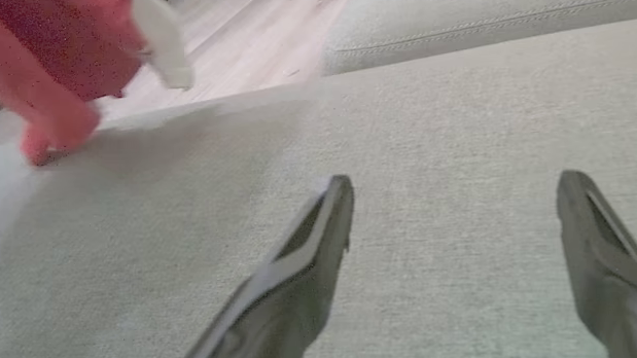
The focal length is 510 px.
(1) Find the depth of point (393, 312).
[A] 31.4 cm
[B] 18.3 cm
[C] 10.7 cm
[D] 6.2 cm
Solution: [B]
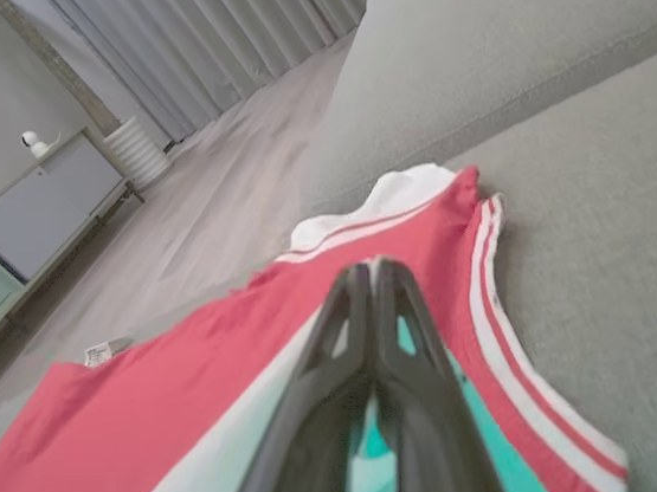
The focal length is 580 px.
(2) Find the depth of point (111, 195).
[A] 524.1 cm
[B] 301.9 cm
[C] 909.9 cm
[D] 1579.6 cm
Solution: [B]
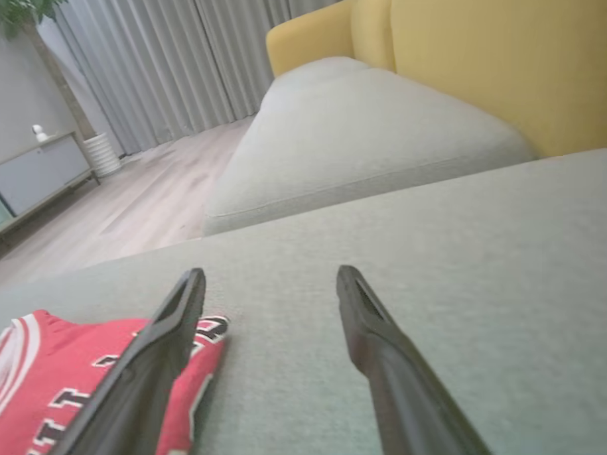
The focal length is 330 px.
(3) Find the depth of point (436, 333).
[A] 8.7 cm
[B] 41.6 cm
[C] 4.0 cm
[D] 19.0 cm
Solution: [D]
